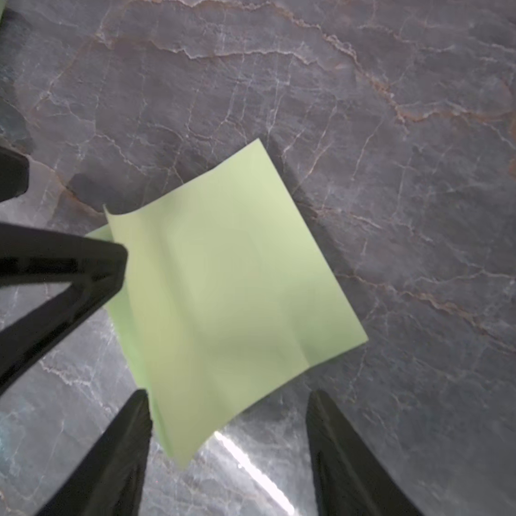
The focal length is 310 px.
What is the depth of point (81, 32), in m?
0.151
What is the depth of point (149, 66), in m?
0.142
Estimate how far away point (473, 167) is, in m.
0.114
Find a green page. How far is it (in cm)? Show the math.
Location: (232, 311)
Edges: (159, 199), (266, 393)
Apparent size = sqrt((266 - 159)^2 + (393 - 199)^2) = 222 px
Physical size ≈ 8.6 cm
Distance = focal length * physical size / apparent size = 310 * 8.6 / 222 = 12.0 cm
